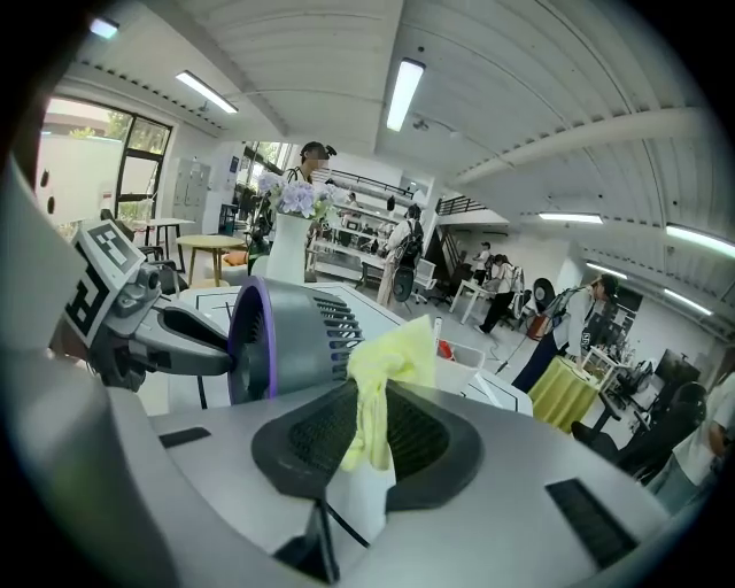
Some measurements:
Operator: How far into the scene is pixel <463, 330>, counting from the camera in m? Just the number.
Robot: 2.82
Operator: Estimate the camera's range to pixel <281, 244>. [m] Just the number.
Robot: 0.33
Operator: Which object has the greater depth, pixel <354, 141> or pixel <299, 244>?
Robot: pixel <354, 141>
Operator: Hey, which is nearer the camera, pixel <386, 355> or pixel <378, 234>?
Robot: pixel <386, 355>
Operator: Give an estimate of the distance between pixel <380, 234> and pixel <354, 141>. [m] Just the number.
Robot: 1.99
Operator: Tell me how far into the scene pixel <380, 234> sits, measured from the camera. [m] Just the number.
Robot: 3.16
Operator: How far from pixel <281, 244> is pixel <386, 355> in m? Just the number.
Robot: 0.33
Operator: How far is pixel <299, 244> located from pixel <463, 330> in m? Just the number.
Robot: 3.12
